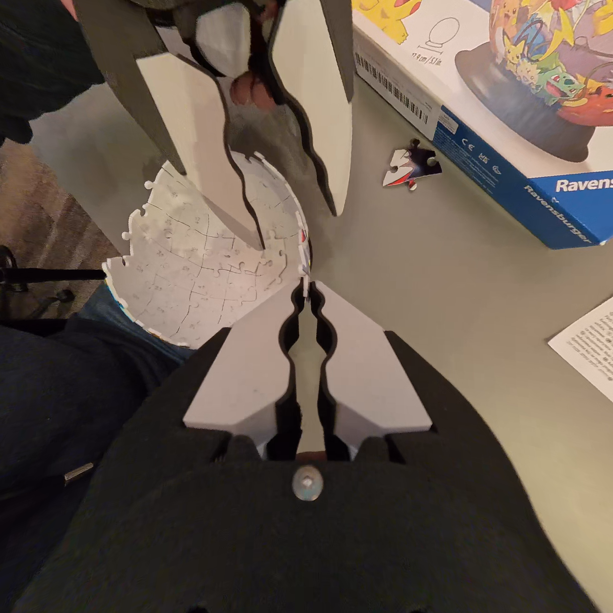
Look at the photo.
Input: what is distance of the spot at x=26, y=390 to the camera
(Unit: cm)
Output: The camera is 20.3 centimeters from the spot at x=26, y=390.
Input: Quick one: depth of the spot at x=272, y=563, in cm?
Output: It's 4.0 centimeters away.
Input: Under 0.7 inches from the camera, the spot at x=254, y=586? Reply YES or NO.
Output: NO.
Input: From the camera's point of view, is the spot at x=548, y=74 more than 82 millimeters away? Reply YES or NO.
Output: YES.
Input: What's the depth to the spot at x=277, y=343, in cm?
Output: Somewhere near 8.9 centimeters.
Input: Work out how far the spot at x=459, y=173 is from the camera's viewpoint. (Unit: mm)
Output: Close to 182 millimeters.
